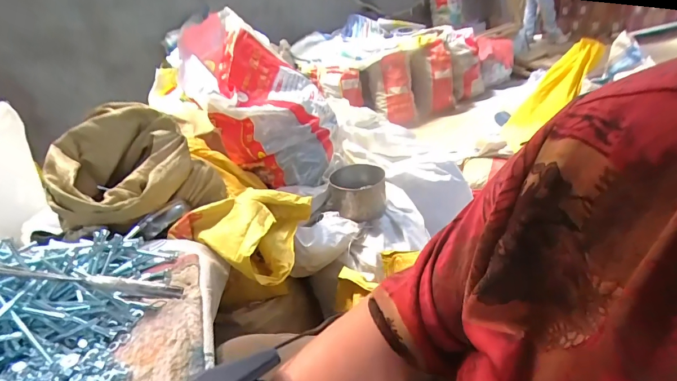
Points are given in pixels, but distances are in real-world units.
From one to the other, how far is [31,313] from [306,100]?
711mm

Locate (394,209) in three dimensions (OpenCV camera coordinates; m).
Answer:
(0.143, 0.048, 0.928)

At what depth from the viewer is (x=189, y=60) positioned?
34.96 inches

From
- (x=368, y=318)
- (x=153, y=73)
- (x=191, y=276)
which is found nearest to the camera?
(x=368, y=318)

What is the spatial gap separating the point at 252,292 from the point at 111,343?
31.5 cm

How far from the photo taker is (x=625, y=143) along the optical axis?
184 millimetres

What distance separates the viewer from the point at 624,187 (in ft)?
0.599

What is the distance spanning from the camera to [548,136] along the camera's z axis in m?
0.219

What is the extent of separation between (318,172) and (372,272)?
0.316m

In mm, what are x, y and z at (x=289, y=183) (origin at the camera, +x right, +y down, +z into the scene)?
(-131, -19, 969)

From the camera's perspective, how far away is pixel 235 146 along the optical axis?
0.908 meters

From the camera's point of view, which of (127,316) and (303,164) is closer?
(127,316)

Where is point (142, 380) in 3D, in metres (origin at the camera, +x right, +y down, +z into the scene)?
(-0.210, 0.204, 0.390)

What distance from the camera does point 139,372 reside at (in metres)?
0.399

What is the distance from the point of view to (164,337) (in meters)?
0.430

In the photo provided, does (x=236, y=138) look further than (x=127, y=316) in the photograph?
Yes

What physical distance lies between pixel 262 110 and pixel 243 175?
0.188m

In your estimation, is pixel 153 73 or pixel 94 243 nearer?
pixel 94 243

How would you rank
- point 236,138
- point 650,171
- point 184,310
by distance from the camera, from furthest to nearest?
point 236,138
point 184,310
point 650,171

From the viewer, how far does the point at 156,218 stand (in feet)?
2.188

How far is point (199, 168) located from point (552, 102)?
1.950 meters

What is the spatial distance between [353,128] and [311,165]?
349mm

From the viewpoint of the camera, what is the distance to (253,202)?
663 millimetres
